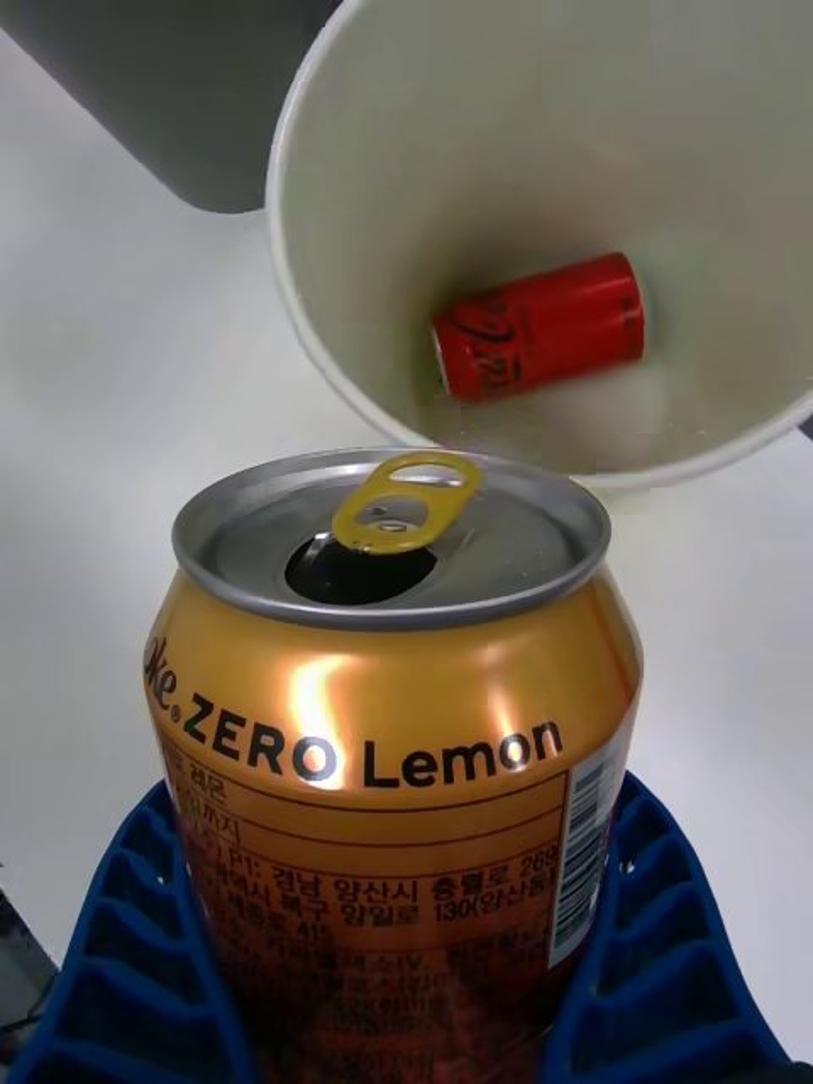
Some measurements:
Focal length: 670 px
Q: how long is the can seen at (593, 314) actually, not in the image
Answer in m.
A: 0.113m
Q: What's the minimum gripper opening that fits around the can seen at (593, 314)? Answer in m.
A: 0.060m
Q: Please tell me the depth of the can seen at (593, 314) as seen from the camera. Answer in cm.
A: 36.2cm
